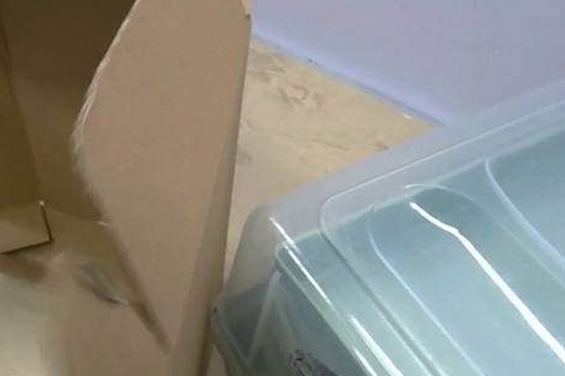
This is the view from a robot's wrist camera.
from the fingertips, is the box @ 497,271 under 80 millimeters away
(A) Yes
(B) No
(B)
What direction, left or right, puts the gripper in line with the cardboard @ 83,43?
(A) right
(B) left
(B)
What's the z-distance of the cardboard from the camera?
(A) 344 millimeters
(B) 561 millimeters
(C) 915 millimeters
(A)
